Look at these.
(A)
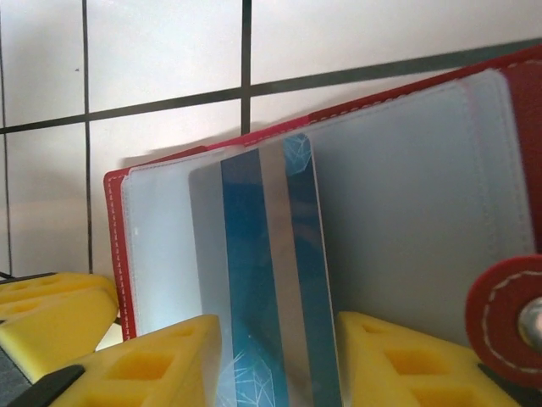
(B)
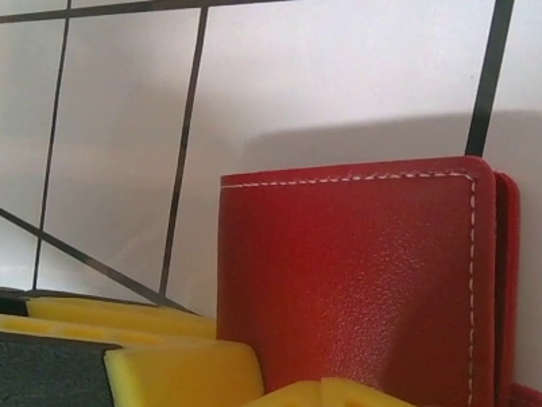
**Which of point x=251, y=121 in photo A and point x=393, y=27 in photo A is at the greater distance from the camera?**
point x=251, y=121 in photo A

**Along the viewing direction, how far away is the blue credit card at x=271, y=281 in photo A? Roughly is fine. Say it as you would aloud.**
nine centimetres

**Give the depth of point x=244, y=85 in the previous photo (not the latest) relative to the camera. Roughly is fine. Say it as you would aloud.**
eleven centimetres

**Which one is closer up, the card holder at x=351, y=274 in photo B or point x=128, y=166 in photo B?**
the card holder at x=351, y=274 in photo B

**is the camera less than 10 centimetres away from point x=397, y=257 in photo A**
yes

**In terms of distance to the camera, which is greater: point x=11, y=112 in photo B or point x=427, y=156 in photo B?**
point x=11, y=112 in photo B

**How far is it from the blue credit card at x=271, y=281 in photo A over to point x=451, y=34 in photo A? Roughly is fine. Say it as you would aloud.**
eight centimetres

